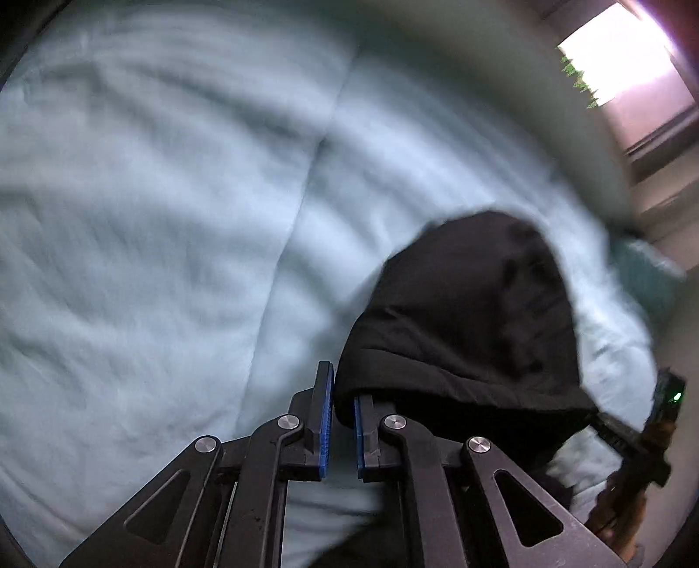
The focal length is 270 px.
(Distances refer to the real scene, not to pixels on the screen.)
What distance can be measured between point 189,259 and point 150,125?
116 mm

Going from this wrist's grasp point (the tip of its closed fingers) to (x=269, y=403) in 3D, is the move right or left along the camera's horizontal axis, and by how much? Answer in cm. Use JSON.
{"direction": "left", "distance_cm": 3.9}

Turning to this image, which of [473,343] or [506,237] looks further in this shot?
[506,237]

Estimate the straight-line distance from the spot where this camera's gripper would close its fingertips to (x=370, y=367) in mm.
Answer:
24

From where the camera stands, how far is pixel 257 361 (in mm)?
133

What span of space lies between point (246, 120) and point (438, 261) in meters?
0.176

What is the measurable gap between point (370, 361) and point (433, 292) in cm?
6.6

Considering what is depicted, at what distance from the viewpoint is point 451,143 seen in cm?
28.6

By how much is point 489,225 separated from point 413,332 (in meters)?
0.143

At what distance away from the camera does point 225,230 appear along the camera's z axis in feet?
0.459

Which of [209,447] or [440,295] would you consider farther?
[440,295]

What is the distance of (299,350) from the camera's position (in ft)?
0.475

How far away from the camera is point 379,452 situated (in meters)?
0.069

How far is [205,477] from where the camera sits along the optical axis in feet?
0.169

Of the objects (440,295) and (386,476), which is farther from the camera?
(440,295)

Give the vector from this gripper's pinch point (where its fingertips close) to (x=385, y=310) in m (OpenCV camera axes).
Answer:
(0.022, -0.028, 0.012)

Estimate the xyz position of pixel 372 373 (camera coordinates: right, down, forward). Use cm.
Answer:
(1.1, 3.1, 10.6)

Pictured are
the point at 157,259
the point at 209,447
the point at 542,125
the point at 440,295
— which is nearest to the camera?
the point at 209,447

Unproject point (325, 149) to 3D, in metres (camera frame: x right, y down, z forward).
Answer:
(-0.016, -0.117, 0.189)

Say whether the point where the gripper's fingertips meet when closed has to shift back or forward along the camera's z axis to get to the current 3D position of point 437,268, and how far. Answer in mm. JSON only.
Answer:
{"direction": "forward", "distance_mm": 35}

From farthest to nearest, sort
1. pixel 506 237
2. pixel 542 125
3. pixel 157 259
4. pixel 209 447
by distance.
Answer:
pixel 542 125, pixel 506 237, pixel 157 259, pixel 209 447

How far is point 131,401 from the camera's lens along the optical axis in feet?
0.307

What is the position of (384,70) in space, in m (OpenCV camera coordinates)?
(0.053, -0.312, 0.269)

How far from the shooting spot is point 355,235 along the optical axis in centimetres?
18.1

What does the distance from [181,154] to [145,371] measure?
0.441ft

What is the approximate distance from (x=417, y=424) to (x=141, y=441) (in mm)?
129

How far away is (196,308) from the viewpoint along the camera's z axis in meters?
0.123
